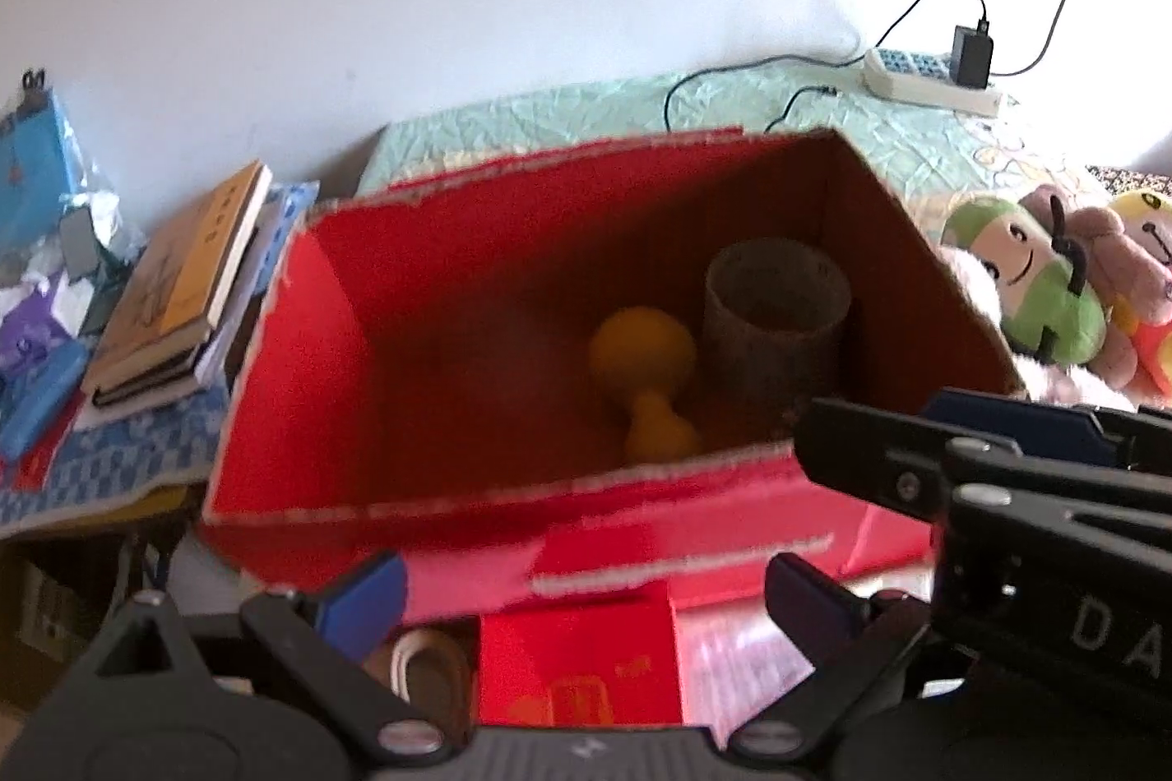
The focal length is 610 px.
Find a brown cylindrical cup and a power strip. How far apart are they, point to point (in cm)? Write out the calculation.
Brown cylindrical cup: at (776, 312), depth ≈ 36.3 cm
Power strip: at (928, 78), depth ≈ 52.7 cm
Difference across the image ≈ 39.8 cm
Depth difference = 52.7 − 36.3 = 16.4 cm
Distance = √(difference across the image² + depth difference²) = √(39.8² + 16.4²) = 43.0 cm
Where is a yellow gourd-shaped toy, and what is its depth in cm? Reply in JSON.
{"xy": [645, 374], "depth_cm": 30.8}
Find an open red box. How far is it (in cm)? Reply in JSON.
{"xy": [312, 374], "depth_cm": 28.0}
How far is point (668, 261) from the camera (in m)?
0.346
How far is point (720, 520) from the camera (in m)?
0.195
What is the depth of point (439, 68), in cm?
60.2
